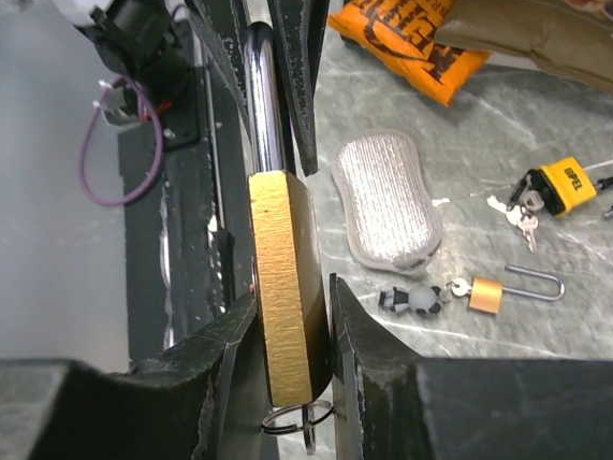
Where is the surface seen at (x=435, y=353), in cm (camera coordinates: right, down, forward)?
(12.0, 11.5, 38.9)

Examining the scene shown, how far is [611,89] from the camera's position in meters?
0.38

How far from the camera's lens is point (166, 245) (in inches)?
19.38

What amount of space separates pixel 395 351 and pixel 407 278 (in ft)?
1.13

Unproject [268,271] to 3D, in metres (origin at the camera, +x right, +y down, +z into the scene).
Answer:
(-0.009, 0.009, 0.097)

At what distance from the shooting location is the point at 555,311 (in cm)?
37.4

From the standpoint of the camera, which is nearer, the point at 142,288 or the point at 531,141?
the point at 531,141

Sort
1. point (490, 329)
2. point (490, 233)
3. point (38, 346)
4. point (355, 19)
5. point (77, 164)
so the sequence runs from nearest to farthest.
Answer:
point (490, 329), point (490, 233), point (355, 19), point (38, 346), point (77, 164)

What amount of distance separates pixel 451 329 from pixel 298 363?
1.103 feet

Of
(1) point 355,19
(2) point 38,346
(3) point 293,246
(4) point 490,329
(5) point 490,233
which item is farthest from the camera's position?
(2) point 38,346

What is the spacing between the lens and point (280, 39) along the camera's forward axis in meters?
0.12

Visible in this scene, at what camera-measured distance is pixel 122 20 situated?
1.413ft

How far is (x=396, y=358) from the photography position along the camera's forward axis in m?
0.08

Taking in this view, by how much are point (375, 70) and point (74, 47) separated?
0.46 meters

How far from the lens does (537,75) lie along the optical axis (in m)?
0.45

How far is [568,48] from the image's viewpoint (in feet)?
1.28

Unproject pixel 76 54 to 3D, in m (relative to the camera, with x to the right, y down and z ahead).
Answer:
(-0.344, -0.263, 0.637)

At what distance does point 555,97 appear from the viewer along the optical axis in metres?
0.43

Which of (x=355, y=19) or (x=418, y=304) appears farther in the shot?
(x=355, y=19)

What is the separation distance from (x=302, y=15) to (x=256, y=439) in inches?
4.58

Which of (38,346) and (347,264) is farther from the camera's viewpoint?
(38,346)

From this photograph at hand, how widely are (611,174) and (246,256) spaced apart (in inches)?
14.87

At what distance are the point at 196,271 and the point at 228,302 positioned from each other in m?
0.05
